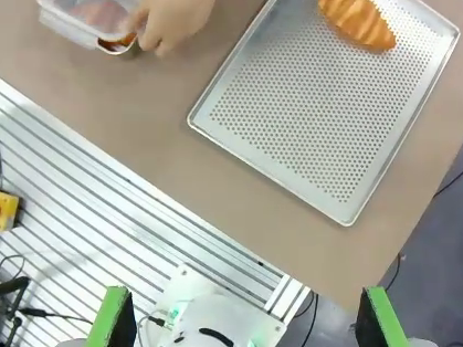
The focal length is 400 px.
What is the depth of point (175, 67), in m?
0.630
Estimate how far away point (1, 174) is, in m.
0.773
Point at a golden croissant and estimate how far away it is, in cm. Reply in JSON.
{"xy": [351, 14], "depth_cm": 57.7}
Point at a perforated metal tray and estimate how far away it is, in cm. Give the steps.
Location: (315, 111)
Endpoints: (249, 27), (408, 130)
Span in pixels = √((408 - 249)² + (130 - 27)²) = 189 px
True span ≈ 30.6 cm
Depth = focal length × true span / span in pixels = 400 × 30.6 / 189 = 64.8 cm
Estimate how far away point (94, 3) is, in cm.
60.7
